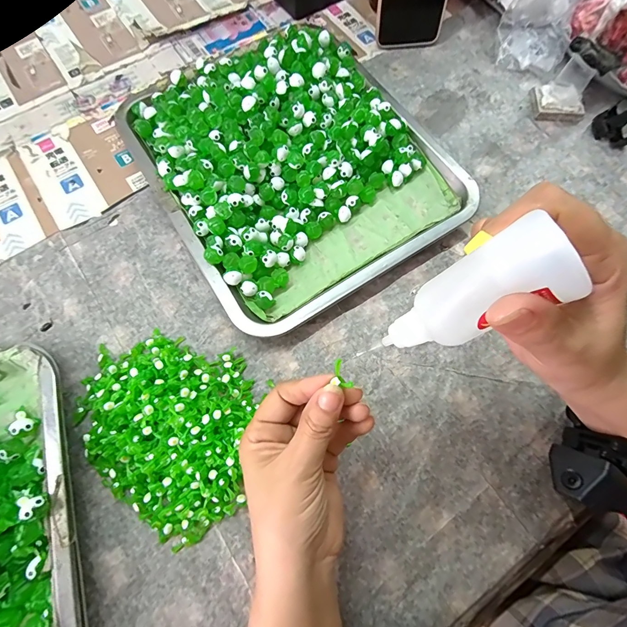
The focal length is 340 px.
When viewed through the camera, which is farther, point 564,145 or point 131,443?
point 564,145

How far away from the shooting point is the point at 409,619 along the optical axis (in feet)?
0.76

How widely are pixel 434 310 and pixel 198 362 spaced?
0.21 m

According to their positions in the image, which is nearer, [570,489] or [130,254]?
[570,489]

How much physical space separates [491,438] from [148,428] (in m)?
0.26

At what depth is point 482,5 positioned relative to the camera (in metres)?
0.43

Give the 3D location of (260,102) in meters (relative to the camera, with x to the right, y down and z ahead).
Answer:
(-0.051, -0.203, 0.330)

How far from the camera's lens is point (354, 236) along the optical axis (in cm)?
33.0

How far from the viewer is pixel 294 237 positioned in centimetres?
31.3

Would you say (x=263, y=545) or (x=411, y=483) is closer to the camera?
(x=263, y=545)

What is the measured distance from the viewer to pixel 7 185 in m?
0.35

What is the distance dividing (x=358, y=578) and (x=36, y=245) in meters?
0.40

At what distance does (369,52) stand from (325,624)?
54.2 centimetres

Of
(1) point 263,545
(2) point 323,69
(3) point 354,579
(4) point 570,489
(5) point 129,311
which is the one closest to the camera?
(1) point 263,545

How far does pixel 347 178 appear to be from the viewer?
33.1 centimetres

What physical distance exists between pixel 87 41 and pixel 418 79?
402mm

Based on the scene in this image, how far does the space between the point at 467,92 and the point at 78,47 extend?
1.524ft

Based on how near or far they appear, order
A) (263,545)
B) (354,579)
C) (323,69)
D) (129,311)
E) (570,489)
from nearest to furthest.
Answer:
(263,545)
(570,489)
(354,579)
(129,311)
(323,69)

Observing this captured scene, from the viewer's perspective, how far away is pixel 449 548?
24.5cm

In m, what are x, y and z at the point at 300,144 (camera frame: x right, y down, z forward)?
(-0.013, -0.164, 0.331)

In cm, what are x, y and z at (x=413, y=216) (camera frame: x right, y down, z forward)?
(9.9, -9.5, 33.4)

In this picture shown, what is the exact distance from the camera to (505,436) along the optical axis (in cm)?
27.0

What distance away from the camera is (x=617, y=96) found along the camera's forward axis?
0.38m
